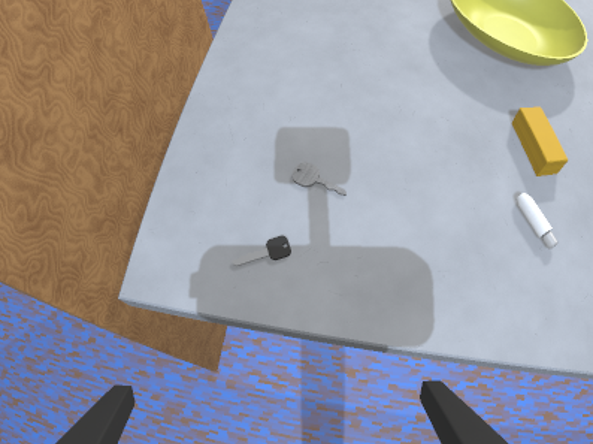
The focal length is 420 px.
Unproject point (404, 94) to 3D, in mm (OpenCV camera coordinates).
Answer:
(111, -133, 414)

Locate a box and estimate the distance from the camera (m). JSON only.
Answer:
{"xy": [539, 141], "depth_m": 0.350}

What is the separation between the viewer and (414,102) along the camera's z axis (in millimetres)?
409

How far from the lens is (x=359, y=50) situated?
44.7cm

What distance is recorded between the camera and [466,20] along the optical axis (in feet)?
1.317

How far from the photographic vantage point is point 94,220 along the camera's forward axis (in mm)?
517

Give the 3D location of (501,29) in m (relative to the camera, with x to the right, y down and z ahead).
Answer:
(0.257, -0.250, 0.453)

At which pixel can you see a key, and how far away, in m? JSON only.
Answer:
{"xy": [271, 251], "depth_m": 0.345}

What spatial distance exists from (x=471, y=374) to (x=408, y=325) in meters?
0.976

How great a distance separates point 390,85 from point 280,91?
0.378ft

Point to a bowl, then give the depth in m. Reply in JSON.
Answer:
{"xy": [517, 17], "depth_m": 0.464}

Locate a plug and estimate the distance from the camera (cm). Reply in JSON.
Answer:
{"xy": [536, 220], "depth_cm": 33.0}

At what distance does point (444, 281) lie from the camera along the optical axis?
32.7 centimetres

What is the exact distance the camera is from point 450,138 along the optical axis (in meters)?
0.387

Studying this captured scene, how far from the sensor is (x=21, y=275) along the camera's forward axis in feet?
1.254

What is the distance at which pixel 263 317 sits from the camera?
1.067 feet
